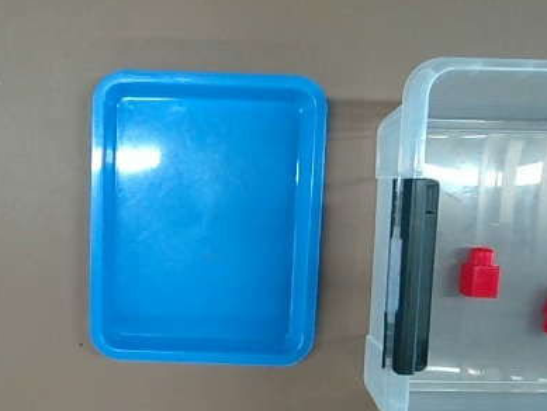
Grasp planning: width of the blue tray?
26.3 cm

